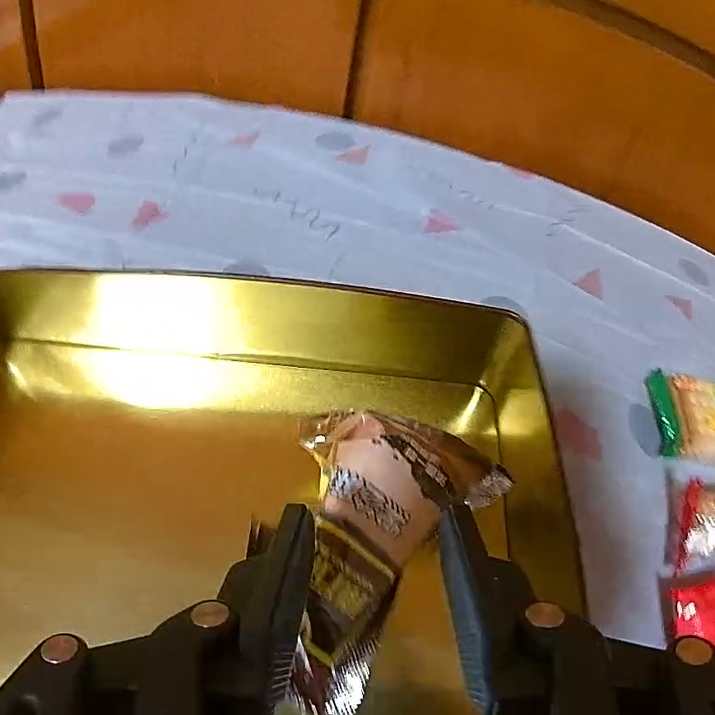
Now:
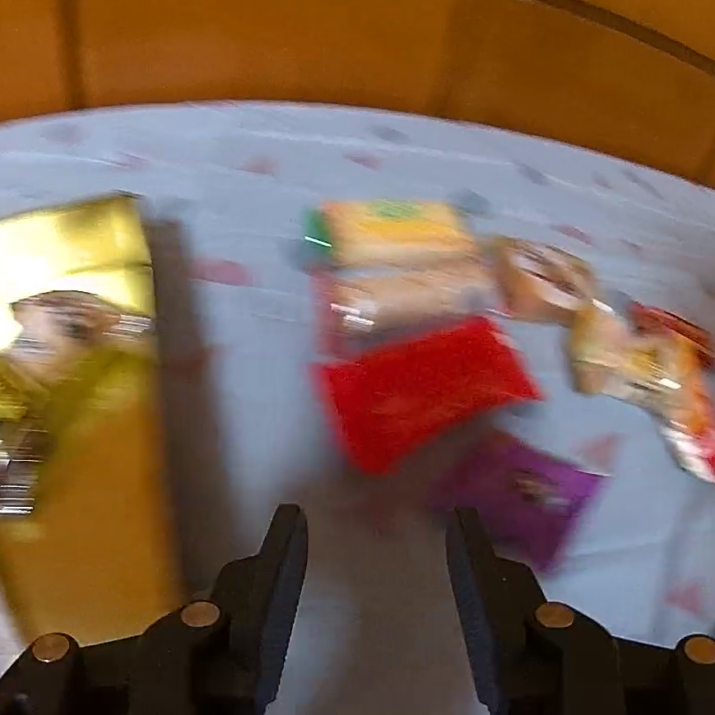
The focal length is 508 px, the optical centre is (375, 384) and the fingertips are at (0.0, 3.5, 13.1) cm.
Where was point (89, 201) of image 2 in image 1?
[467, 306]
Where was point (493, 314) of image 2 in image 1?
out of view
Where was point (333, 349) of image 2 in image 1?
[679, 565]
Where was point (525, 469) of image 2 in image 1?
out of view
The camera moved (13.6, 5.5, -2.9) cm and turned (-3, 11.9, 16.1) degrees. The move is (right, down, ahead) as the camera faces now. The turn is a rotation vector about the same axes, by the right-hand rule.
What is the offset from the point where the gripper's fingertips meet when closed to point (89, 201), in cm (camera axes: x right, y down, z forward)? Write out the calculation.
Same point in image 1: (467, 306)
Lens distortion: too large to triangulate
Depth ~ 22.7 cm
Right of the camera ~ -15.3 cm
Down from the camera ~ -9.7 cm
From the fingertips = (right, down, depth) - fingertips = (-15.3, -9.7, 22.7) - (0.0, 3.5, 13.1) = (-15.3, -13.2, 9.6) cm
Would the fingertips close on that exact spot? no
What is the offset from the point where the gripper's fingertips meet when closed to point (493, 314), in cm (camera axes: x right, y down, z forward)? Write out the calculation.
Same point in image 1: out of view, so can't triangulate
Depth ~ 28.8 cm
Right of the camera = (x - centre x) * depth / focal length = (493 - 375) * 28.8 / 508 = 6.7 cm
Down from the camera = (y - centre y) * depth / focal length = (314 - 384) * 28.8 / 508 = -4.0 cm
From the fingertips = (right, down, depth) - fingertips = (6.7, -4.0, 28.8) - (0.0, 3.5, 13.1) = (6.7, -7.5, 15.7) cm
Would the fingertips close on that exact spot? no
